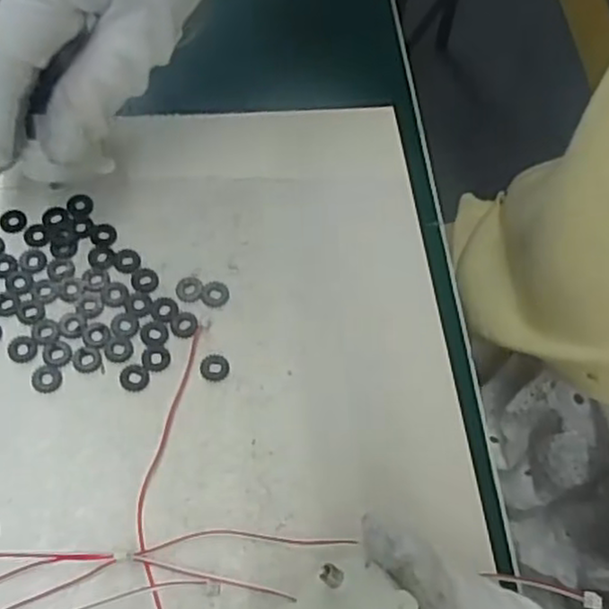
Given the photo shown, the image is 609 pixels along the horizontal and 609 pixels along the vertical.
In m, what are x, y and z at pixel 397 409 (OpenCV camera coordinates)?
(0.033, 0.039, 0.260)

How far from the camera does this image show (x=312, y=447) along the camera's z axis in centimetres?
24.7

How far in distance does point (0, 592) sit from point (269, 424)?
10.6cm

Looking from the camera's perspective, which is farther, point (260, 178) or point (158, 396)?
point (260, 178)

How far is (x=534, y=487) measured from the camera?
33.1 cm

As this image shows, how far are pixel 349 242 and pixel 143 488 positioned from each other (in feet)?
0.42

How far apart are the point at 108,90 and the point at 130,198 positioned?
52mm

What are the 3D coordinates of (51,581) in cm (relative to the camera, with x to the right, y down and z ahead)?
(-8.2, 9.1, 21.4)

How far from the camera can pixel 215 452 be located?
244 mm

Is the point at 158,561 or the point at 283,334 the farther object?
the point at 283,334

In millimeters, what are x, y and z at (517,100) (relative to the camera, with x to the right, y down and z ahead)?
(375, -362, 1364)

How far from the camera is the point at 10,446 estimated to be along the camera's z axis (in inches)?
9.14

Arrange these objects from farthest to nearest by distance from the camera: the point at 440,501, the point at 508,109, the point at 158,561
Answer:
1. the point at 508,109
2. the point at 440,501
3. the point at 158,561

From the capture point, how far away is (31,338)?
0.25 metres

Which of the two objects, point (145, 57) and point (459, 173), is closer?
point (145, 57)

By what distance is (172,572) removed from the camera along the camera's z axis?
0.720 ft

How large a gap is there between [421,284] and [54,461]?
0.506ft

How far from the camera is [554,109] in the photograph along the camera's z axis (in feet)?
4.47

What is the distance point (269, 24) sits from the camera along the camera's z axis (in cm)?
34.9

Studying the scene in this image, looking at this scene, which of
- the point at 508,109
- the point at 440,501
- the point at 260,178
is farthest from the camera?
the point at 508,109

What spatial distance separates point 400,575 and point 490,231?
0.933 ft

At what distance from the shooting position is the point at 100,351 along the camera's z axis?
0.25 meters

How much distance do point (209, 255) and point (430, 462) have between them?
115 millimetres
